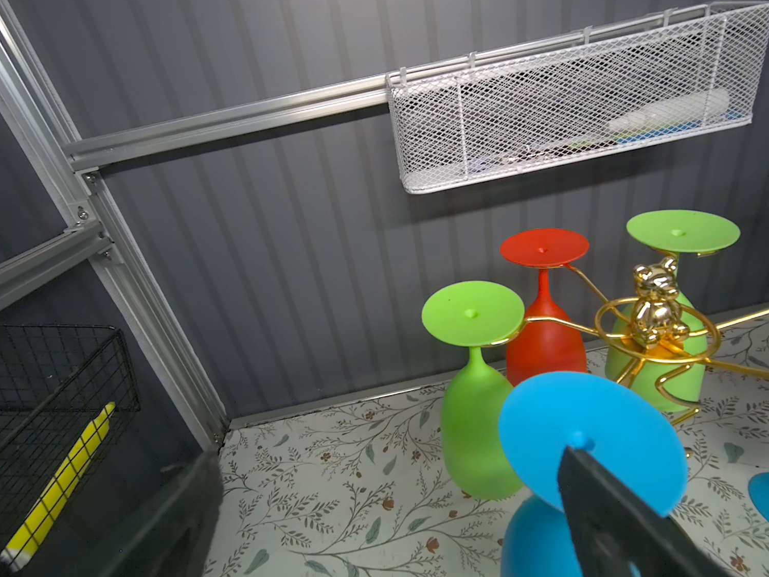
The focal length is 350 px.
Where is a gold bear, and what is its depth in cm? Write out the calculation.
Location: (656, 322)
Edge pixels: (648, 266), (662, 339)
Span in the image = sqrt((662 - 648)^2 + (339 - 266)^2) = 74 px
True span: about 4.5 cm
Depth = focal length * true span / span in the image = 350 * 4.5 / 74 = 21.3 cm
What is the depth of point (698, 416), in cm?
47.6
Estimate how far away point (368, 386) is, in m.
0.67
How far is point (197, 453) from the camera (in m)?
0.63
